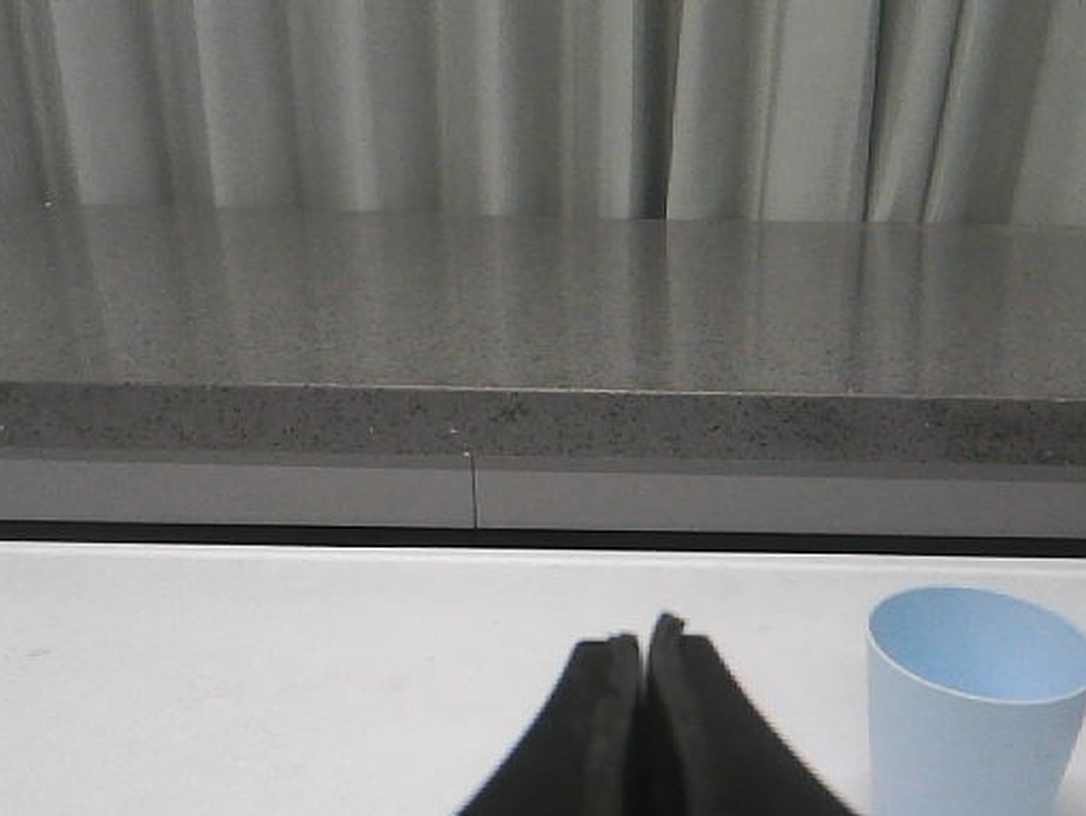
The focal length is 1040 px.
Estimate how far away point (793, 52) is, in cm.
107.9
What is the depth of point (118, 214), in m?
1.08
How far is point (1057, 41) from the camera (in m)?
1.12
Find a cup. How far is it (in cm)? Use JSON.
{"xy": [976, 731], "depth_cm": 33.4}
